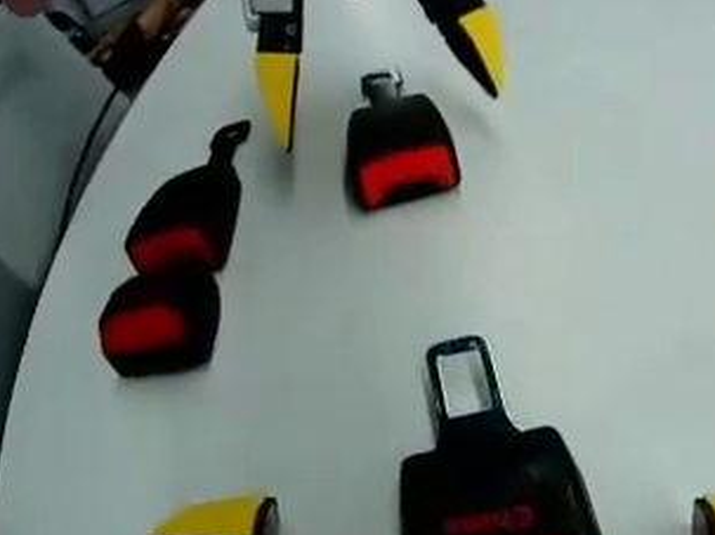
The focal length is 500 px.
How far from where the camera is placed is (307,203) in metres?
0.271

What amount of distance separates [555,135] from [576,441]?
0.596 feet

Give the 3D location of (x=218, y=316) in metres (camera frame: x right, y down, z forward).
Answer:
(-0.064, 0.022, 0.222)

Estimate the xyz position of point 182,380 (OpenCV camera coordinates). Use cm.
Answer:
(-7.9, 4.8, 20.8)

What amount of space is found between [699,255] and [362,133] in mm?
170

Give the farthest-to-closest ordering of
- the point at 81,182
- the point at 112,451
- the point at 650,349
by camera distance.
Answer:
the point at 81,182 > the point at 112,451 > the point at 650,349

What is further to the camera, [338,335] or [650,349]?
[338,335]

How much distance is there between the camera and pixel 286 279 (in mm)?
234

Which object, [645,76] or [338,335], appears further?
[645,76]

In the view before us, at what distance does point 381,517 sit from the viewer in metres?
0.145

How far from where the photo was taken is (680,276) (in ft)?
0.566

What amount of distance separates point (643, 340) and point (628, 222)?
0.066 metres

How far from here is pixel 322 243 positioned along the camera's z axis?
0.244 meters

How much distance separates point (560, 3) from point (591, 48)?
0.409 feet

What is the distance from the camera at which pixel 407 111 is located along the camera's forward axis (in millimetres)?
248

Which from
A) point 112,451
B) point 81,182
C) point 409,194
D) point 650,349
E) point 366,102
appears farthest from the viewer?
point 81,182

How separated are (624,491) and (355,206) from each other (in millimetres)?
185

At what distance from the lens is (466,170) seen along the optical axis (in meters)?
0.255

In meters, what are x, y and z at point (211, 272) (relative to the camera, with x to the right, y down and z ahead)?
(-0.072, 0.002, 0.239)

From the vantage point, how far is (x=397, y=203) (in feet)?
0.796

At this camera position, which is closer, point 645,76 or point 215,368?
point 215,368

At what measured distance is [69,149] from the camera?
40.6 centimetres

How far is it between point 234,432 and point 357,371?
2.14 inches
